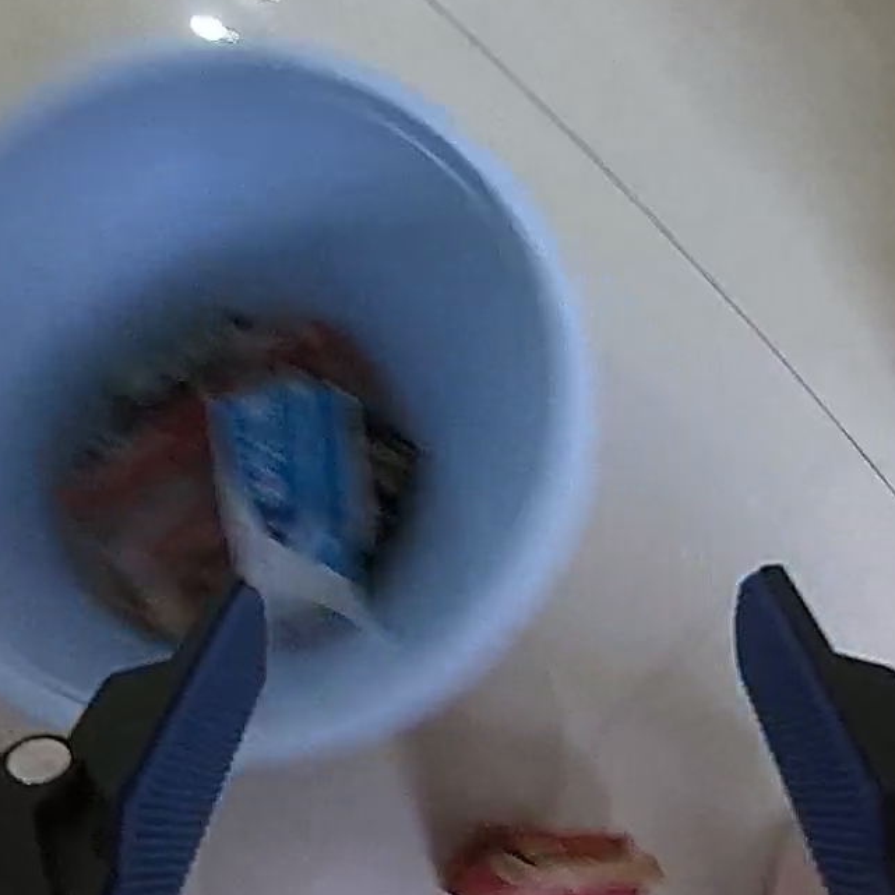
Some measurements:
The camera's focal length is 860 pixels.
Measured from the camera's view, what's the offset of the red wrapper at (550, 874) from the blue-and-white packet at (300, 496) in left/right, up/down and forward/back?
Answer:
Right 12.2 cm, down 22.2 cm, forward 3.1 cm.
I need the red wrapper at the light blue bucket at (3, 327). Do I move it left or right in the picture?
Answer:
Left.
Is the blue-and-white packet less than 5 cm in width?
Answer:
No.
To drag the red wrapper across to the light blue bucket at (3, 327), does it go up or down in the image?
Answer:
Up.
